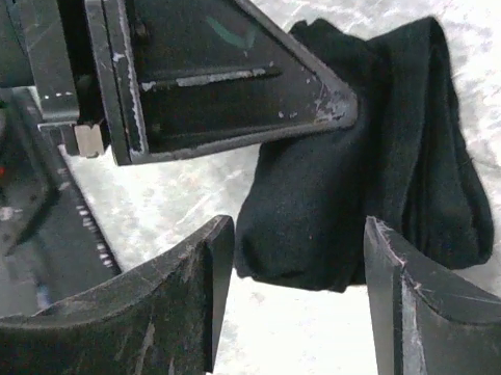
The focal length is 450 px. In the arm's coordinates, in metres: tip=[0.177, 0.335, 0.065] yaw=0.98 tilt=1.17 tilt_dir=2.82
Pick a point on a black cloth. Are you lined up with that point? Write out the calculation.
Black cloth: at (388, 168)
Going straight down, the gripper lands at: (313, 230)
Gap right in the image ≈ 0.017 m
Gap up in the image ≈ 0.025 m
Image right, in the arm's axes = (cos(yaw), sin(yaw)) = (cos(0.98), sin(0.98)) = (0.557, 0.830)
Image up, in the arm's axes = (-sin(yaw), cos(yaw)) = (-0.830, 0.557)
Move = gap right × image right + gap up × image up = 0.017 × (0.557, 0.830) + 0.025 × (-0.830, 0.557) = (-0.011, 0.028) m
New position = tip + move = (0.177, 0.335) + (-0.011, 0.028) = (0.166, 0.363) m
Distance to move = √((-0.011)² + 0.028²) = 0.030 m
Lined up (within 0.02 m)? 0.030 ≥ 0.02, so no
